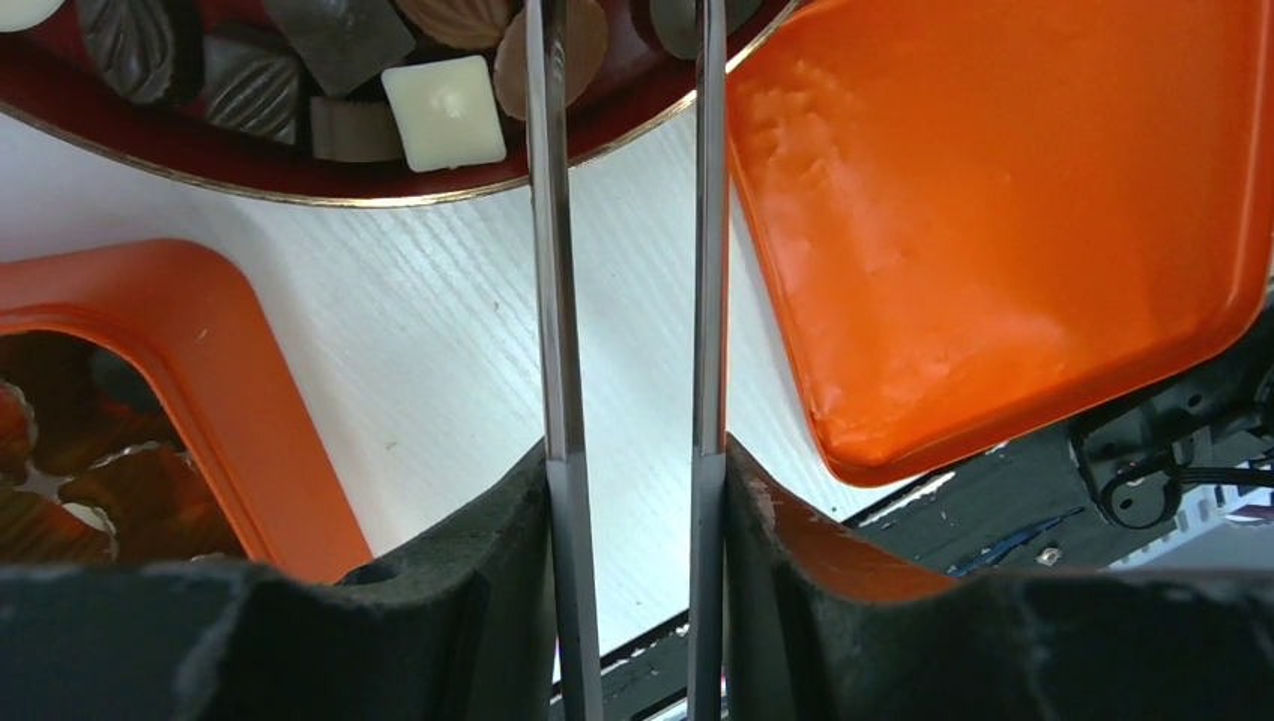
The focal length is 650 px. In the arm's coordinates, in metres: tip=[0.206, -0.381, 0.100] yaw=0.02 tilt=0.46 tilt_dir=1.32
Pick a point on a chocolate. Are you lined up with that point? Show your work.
Chocolate: pixel (143, 33)
Spot straight below the gripper: (607, 308)
Offset right in the image ≈ -0.113 m
Offset up in the image ≈ 0.086 m
Image right, in the arm's axes = (cos(yaw), sin(yaw)) = (cos(0.02), sin(0.02)) = (1.000, 0.020)
Image up, in the arm's axes = (-sin(yaw), cos(yaw)) = (-0.020, 1.000)
Move = offset right × image right + offset up × image up = -0.113 × (1.000, 0.020) + 0.086 × (-0.020, 1.000) = (-0.115, 0.084) m
New position = tip + move = (0.206, -0.381) + (-0.115, 0.084) = (0.091, -0.297) m
Length of the move = √((-0.115)² + 0.084²) = 0.142 m
Lined up (within 0.02 m)? 0.142 ≥ 0.02, so no
